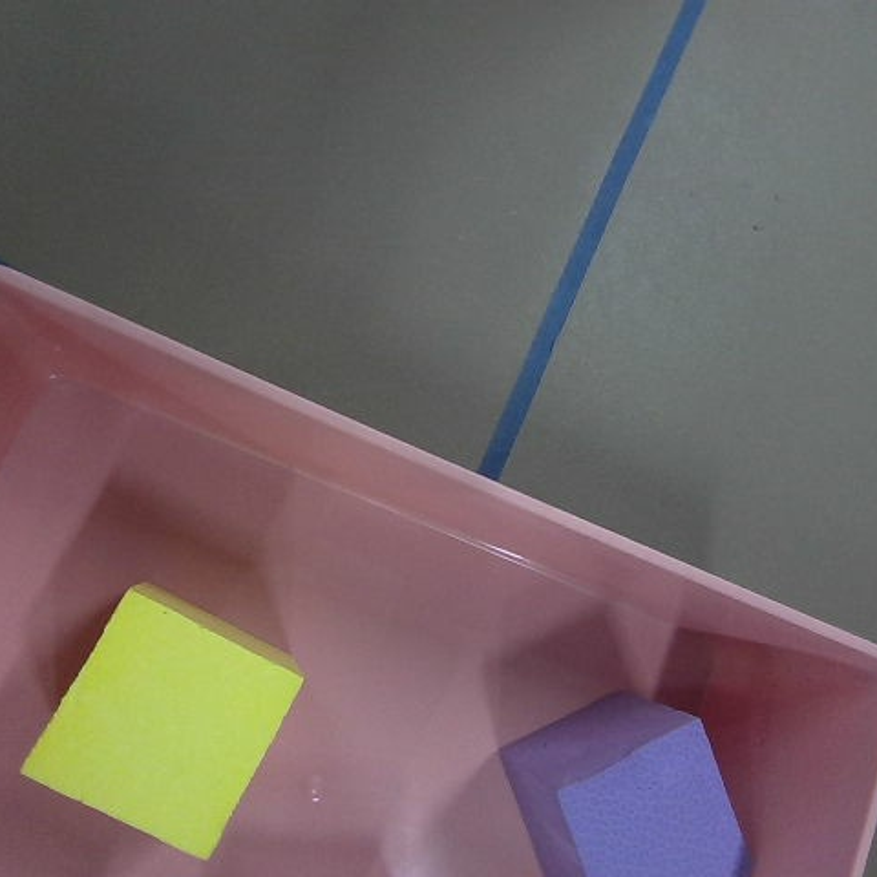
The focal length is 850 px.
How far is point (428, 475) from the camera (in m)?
0.265
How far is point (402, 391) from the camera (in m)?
0.357
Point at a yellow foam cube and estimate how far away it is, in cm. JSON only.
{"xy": [163, 726], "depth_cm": 26.3}
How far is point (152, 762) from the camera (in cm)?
26.1
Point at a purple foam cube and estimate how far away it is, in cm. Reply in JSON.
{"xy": [618, 786], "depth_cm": 30.2}
